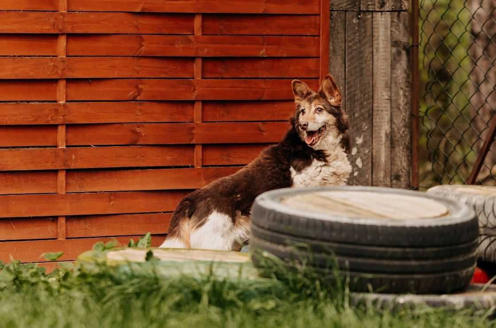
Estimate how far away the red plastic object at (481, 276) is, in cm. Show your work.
Edge pixels: (471, 279), (489, 279)
Actual span ≈ 9.6 cm
Span in the image = 489 − 471 = 18 px
Focal length ≈ 1340 px
Distance = focal length × actual span ÷ span in the image = 1340 × 9.6 ÷ 18 = 714.7 cm
